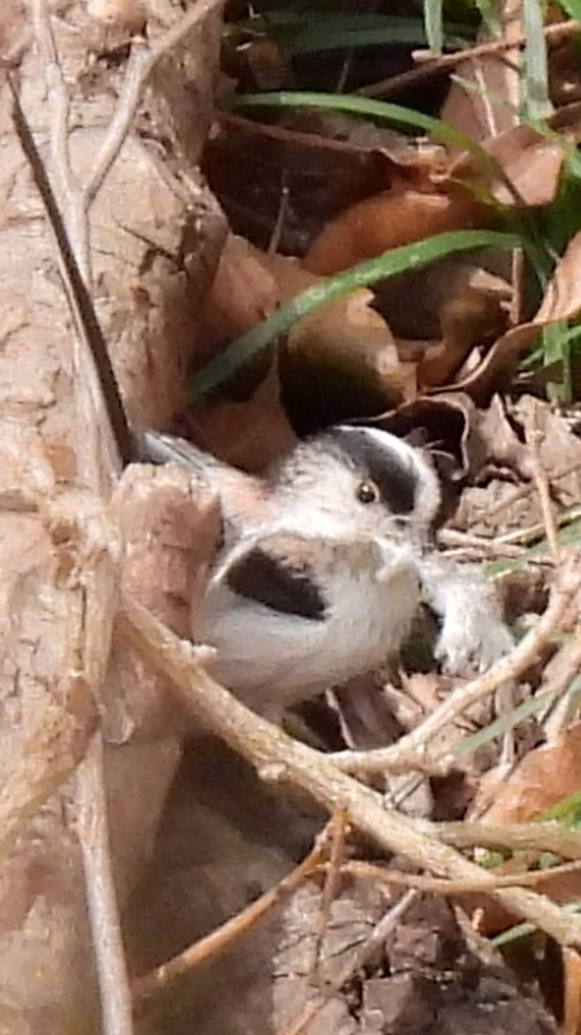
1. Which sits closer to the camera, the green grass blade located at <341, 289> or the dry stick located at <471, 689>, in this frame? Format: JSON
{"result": "dry stick"}
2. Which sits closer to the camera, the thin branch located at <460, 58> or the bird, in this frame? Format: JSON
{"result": "bird"}
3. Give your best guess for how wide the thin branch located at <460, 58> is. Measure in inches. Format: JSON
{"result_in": 0.1}
